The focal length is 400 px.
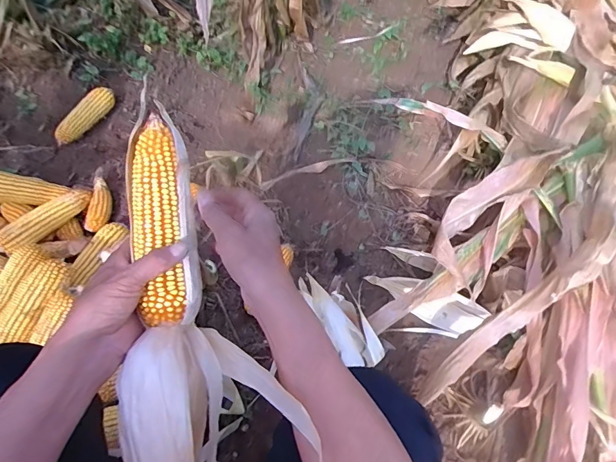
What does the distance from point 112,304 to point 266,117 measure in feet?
3.156

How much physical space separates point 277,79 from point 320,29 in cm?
32.1

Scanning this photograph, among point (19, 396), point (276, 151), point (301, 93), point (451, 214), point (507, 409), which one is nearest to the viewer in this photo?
point (19, 396)

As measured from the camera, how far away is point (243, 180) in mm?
1015

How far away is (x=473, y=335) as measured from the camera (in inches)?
27.88

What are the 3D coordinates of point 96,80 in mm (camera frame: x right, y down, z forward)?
(-652, -465, 1231)

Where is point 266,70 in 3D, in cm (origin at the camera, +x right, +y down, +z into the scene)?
(-13.6, -53.1, 131.6)

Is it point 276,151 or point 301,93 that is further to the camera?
point 301,93

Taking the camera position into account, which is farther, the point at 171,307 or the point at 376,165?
the point at 376,165

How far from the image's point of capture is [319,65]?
53.31 inches

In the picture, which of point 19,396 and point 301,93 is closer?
point 19,396

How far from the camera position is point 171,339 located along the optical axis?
14.34 inches

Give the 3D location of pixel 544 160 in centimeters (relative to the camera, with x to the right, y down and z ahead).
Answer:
(53.4, -15.9, 90.2)

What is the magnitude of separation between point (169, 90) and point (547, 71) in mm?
1077

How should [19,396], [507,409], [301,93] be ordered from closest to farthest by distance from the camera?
[19,396], [507,409], [301,93]

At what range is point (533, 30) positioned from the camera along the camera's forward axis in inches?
42.84

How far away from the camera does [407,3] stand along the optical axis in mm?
1592

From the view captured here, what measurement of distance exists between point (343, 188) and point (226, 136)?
0.377 meters

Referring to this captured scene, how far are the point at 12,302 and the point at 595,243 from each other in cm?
100.4

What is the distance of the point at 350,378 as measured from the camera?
31.5cm

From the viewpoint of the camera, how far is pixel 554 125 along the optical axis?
103.8 cm

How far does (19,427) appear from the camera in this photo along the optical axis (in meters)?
0.312

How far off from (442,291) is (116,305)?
0.632 metres
